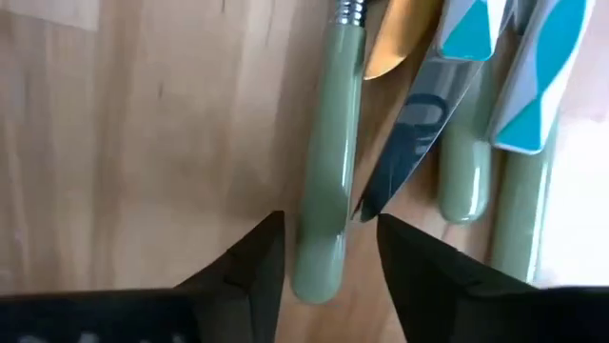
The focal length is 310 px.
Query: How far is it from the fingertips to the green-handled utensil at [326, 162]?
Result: 1 in.
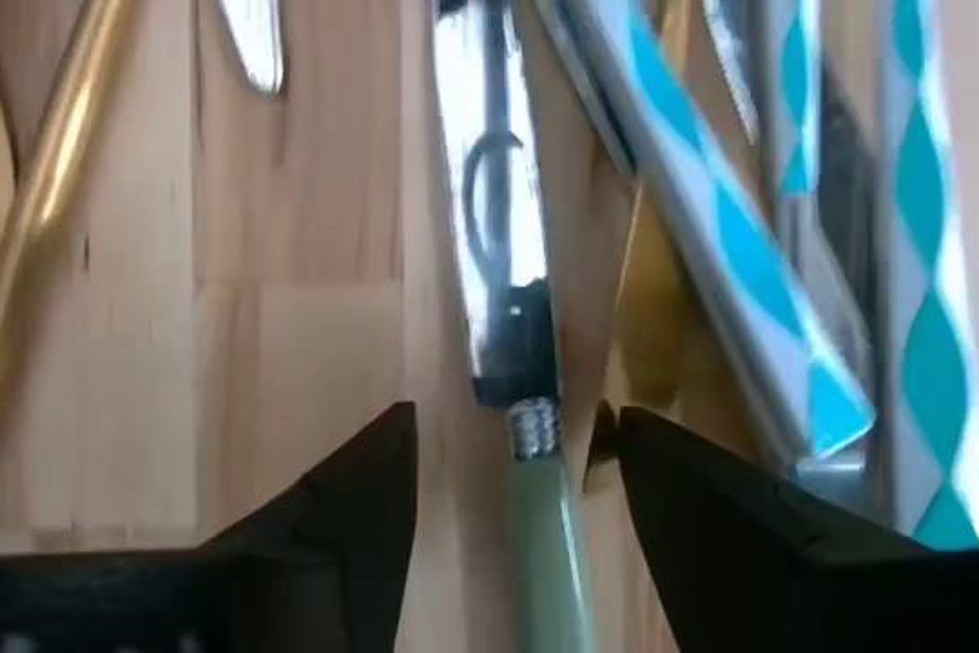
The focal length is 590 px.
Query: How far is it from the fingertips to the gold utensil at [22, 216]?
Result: 4 in.
